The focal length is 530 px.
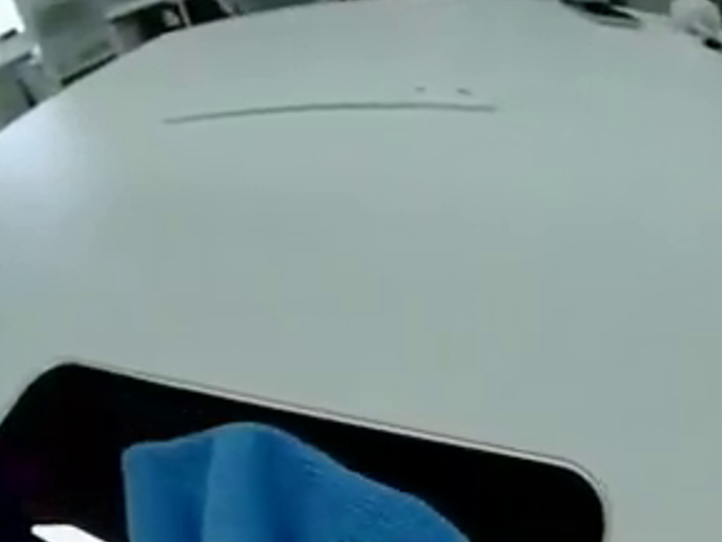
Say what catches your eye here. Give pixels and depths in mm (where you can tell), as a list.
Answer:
- mirror (1,523)
- blue cleaning cloth (276,523): 109 mm

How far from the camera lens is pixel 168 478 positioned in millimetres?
123

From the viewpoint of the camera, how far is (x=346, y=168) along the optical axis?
1.055 ft

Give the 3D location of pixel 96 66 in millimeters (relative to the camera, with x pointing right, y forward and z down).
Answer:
(-1653, 3065, -1475)

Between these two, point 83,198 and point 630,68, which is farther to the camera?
point 630,68

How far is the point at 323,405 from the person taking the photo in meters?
0.177

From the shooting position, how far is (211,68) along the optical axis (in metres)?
0.632

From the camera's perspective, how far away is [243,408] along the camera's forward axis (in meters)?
0.172

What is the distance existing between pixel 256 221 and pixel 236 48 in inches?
20.74

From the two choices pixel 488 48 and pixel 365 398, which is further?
pixel 488 48

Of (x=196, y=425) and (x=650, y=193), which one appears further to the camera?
(x=650, y=193)

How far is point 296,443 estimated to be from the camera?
0.427ft

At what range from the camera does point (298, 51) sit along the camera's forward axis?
61.7 cm

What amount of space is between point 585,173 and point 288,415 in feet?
0.743

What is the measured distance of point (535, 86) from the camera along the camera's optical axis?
418 millimetres

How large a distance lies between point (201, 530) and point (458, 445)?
0.079m

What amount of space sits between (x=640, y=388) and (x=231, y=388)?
0.499 feet

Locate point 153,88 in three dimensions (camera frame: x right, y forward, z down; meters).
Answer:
(-0.248, 0.616, -0.245)
